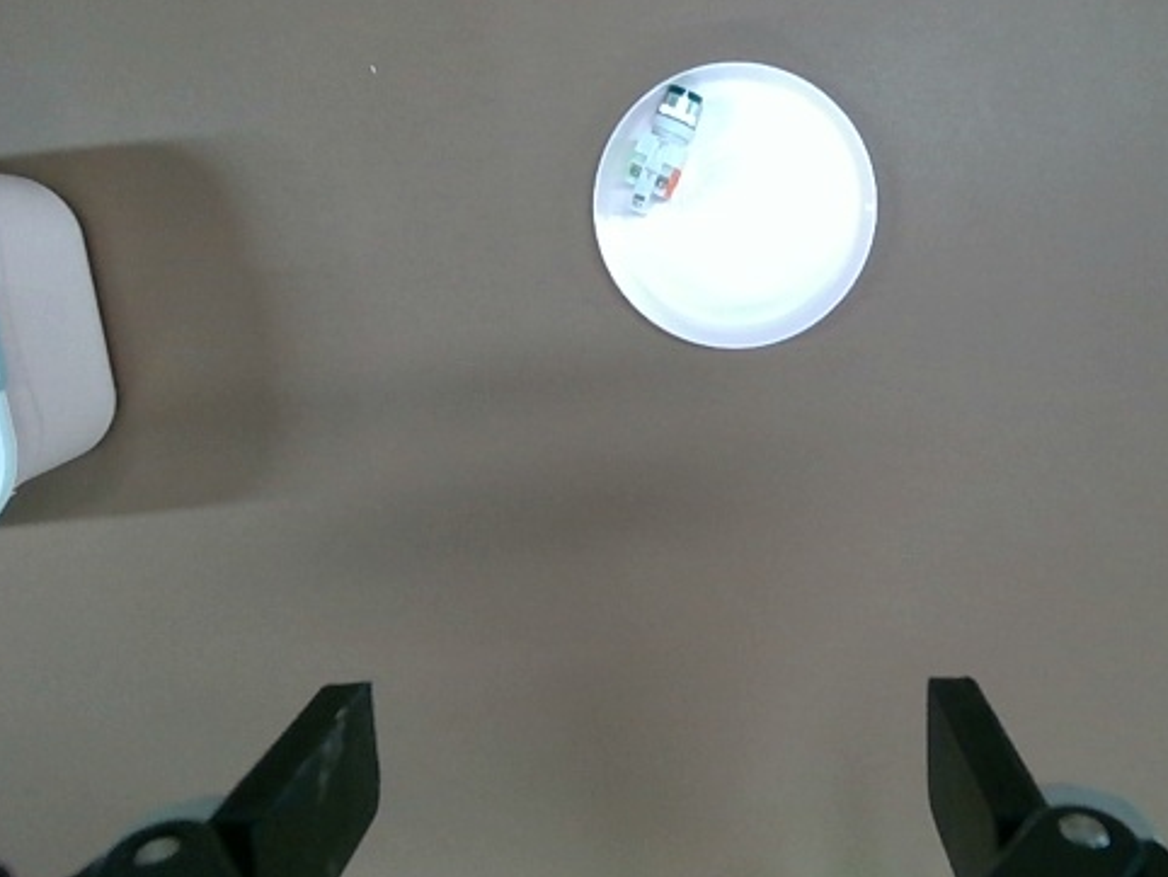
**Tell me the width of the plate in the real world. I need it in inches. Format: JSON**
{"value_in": 7.2}

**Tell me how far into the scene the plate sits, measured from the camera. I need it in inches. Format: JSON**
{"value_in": 24.5}

